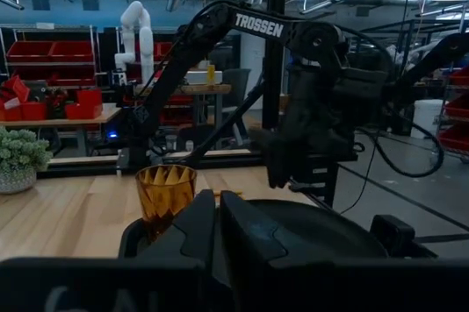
1. Where does the cup at 170,192 sit, left or right, with respect to the gripper?
left
2. Tell me how much farther the gripper must advance to line up with the cup at 170,192.
254 millimeters
